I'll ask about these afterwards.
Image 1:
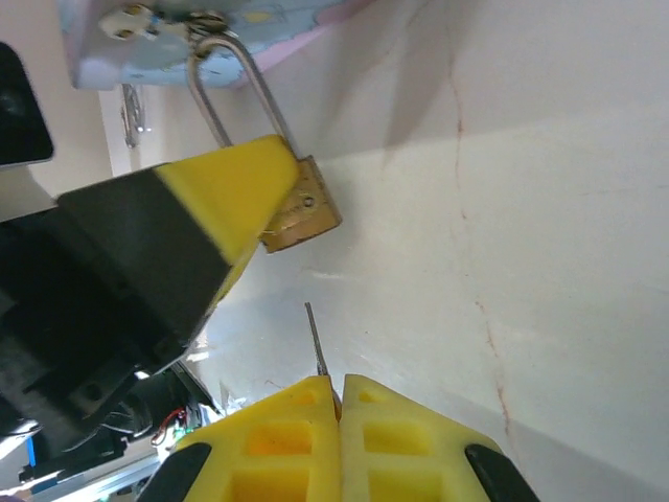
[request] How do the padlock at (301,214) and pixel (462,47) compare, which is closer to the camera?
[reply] Pixel (462,47)
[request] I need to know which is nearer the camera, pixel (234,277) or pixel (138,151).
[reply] Pixel (234,277)
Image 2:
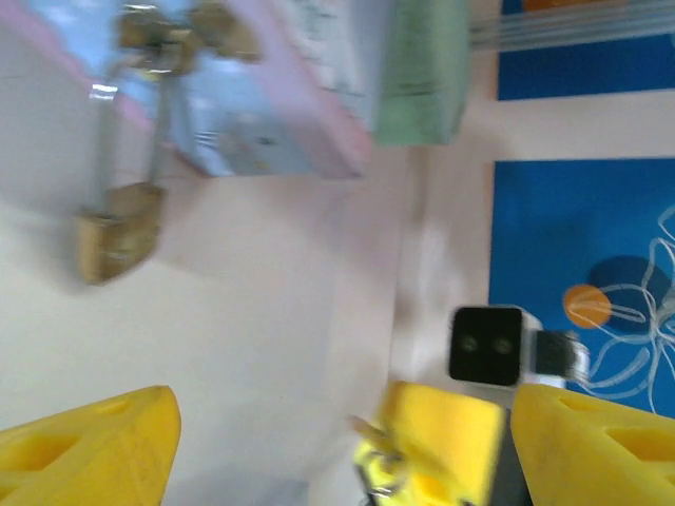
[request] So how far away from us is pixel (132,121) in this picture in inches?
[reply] 6.0 inches
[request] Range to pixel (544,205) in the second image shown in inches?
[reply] 25.1 inches
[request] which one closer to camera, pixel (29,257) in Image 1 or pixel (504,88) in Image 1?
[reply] Pixel (504,88) in Image 1
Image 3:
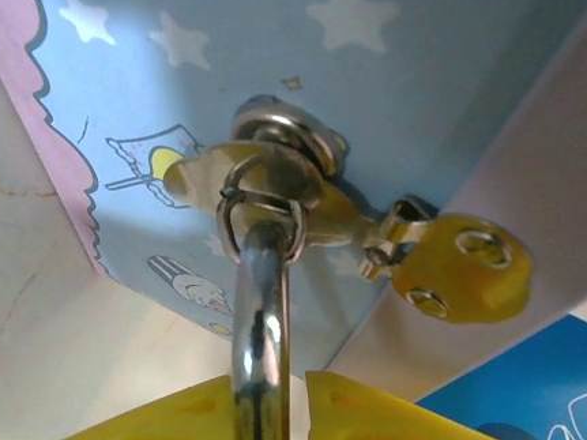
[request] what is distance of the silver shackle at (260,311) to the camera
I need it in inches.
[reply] 2.4 inches
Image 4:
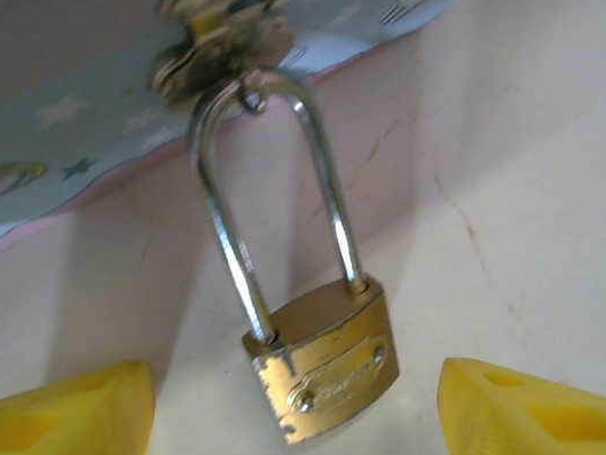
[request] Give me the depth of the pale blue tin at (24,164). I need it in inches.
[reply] 2.4 inches
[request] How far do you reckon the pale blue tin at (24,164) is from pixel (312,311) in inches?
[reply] 2.2 inches
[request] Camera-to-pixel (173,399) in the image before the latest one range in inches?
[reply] 3.2 inches
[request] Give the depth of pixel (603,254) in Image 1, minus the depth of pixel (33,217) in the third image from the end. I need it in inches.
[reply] -1.4 inches
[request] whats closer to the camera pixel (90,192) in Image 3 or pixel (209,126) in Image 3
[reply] Pixel (209,126) in Image 3
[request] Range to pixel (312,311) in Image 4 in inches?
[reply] 3.6 inches
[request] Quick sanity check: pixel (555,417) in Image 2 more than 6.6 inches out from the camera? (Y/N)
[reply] N
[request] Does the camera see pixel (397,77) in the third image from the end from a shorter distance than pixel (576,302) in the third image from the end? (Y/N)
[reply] Y
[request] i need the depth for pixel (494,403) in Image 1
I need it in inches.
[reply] 4.5 inches
